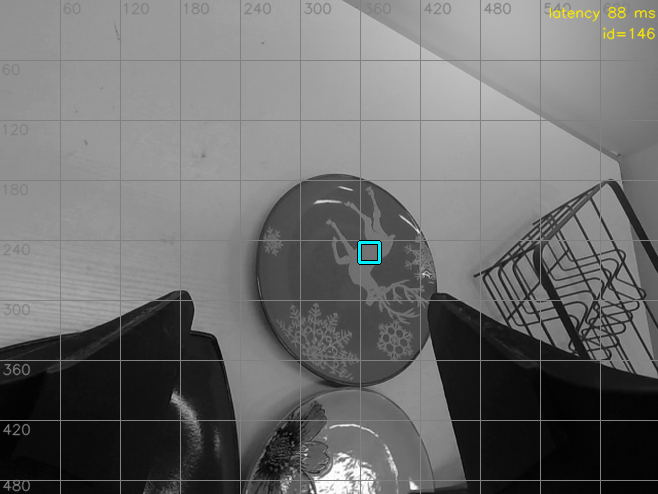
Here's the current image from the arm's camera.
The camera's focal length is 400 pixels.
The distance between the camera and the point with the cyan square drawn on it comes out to 43 cm.
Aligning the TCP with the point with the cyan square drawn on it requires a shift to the right.
